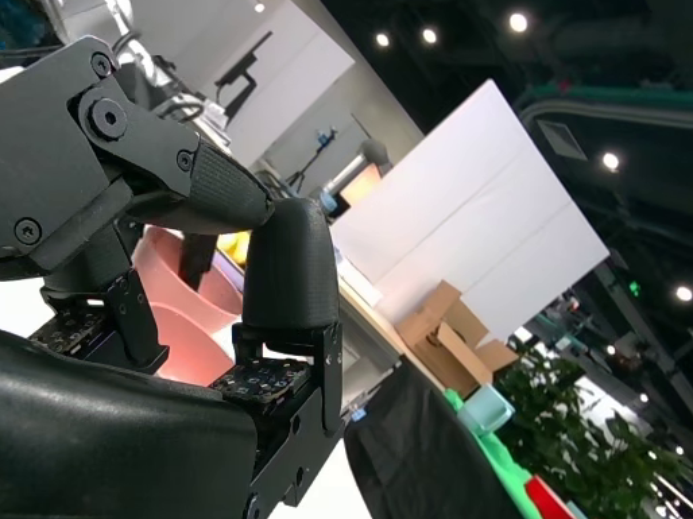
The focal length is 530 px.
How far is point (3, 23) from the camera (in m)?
2.563
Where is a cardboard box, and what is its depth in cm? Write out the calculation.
Location: (445, 333)
Edge pixels: (422, 307), (492, 382)
Size in the image = √((492 − 422)² + (382 − 307)²) = 103 px
Physical size ≈ 39.0 cm
Depth = focal length × physical size / size in the image = 530 × 39.0 / 103 = 200.7 cm
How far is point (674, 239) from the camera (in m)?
3.695
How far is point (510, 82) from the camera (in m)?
4.184
